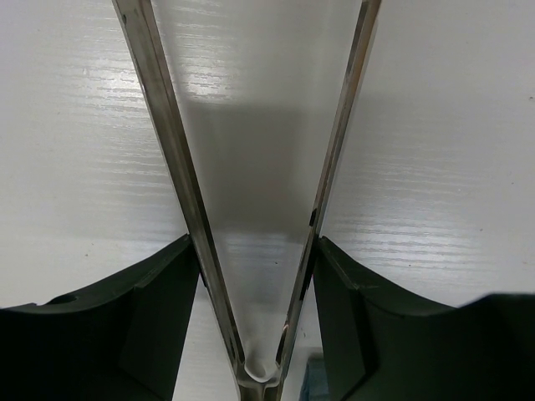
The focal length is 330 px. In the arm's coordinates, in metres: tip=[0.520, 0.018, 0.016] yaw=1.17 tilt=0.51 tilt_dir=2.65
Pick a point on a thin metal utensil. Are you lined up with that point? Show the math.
Thin metal utensil: pixel (135, 12)
Going straight down, the gripper lands at: (254, 239)
Gap right in the image ≈ -0.039 m
Gap up in the image ≈ 0.090 m
Image right, in the arm's axes = (cos(yaw), sin(yaw)) = (cos(1.17), sin(1.17)) = (0.390, 0.921)
Image up, in the arm's axes = (-sin(yaw), cos(yaw)) = (-0.921, 0.390)
Move = gap right · image right + gap up · image up = -0.039 · (0.390, 0.921) + 0.090 · (-0.921, 0.390) = (-0.098, -0.001) m
Target = tip + move = (0.520, 0.018) + (-0.098, -0.001) = (0.422, 0.017) m
Length of the move = √((-0.098)² + (-0.001)²) = 0.098 m
Lined up (within 0.02 m)? 0.098 ≥ 0.02, so no
